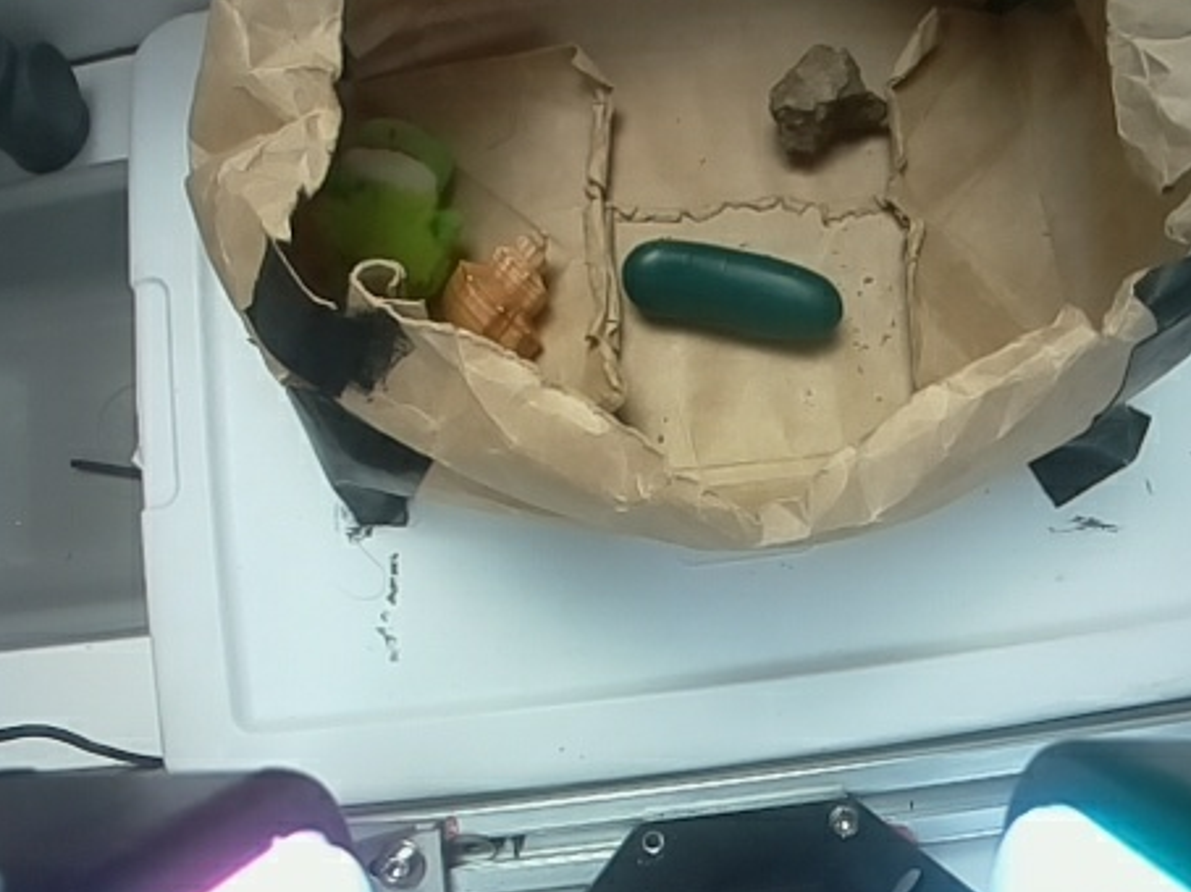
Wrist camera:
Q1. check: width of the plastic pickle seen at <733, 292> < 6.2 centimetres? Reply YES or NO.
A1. YES

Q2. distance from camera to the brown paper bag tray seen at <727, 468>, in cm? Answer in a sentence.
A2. The brown paper bag tray seen at <727, 468> sits 29.8 centimetres from the camera.

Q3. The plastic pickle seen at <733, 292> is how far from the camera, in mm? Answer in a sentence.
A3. In camera coordinates, the plastic pickle seen at <733, 292> has a depth of 285 millimetres.

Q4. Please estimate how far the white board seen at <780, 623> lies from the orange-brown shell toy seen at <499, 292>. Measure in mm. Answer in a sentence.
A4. The white board seen at <780, 623> and the orange-brown shell toy seen at <499, 292> are 143 millimetres apart.

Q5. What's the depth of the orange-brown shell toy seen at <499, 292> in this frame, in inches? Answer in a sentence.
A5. Measured from the camera, the orange-brown shell toy seen at <499, 292> is 10.9 inches away.

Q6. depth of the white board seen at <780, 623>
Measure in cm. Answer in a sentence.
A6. From where the picture was taken, the white board seen at <780, 623> is about 29.4 centimetres away.

